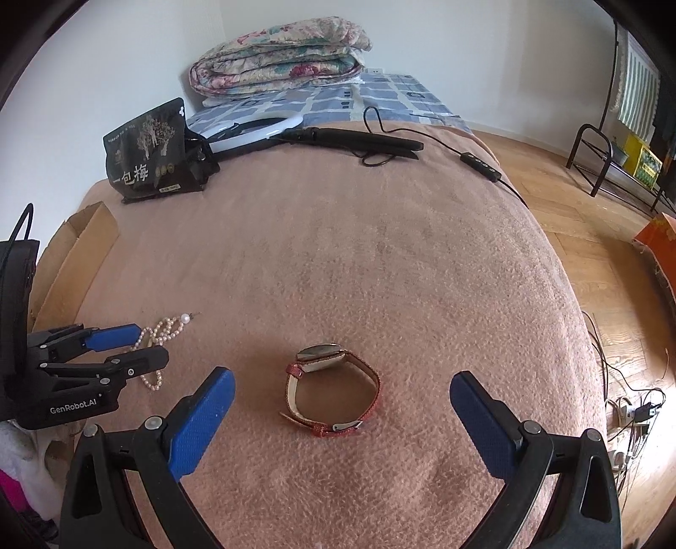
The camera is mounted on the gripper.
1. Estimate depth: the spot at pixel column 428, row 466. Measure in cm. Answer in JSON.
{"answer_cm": 12.8}
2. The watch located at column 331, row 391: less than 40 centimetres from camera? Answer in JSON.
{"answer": true}
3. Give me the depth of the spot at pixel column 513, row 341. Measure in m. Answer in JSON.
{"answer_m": 0.168}
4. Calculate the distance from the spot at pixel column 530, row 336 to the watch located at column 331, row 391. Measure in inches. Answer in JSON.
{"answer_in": 6.4}
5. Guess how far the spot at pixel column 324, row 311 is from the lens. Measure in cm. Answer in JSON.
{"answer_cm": 19.5}
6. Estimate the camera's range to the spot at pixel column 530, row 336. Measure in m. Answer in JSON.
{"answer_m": 0.168}
